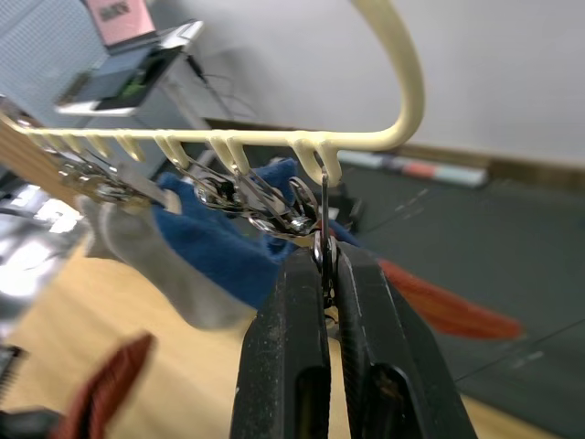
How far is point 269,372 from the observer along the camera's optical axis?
0.196 ft

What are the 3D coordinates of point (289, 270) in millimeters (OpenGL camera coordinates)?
(-1, -12, -81)

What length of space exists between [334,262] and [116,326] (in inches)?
18.50

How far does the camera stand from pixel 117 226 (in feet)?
0.719

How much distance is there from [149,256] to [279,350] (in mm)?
211

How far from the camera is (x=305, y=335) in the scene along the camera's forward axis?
64mm

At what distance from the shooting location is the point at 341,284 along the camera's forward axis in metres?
0.083

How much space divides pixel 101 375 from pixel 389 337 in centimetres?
14.9

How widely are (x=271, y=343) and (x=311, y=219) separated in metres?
0.061

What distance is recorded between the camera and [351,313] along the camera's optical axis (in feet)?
0.235

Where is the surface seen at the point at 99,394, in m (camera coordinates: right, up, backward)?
(-0.085, -0.078, -0.155)

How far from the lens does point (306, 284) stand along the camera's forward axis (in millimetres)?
76

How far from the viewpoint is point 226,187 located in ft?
0.433

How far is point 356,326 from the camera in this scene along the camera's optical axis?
0.068 m

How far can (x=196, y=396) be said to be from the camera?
0.374 metres

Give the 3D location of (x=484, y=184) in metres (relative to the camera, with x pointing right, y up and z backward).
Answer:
(0.587, 0.101, -1.088)
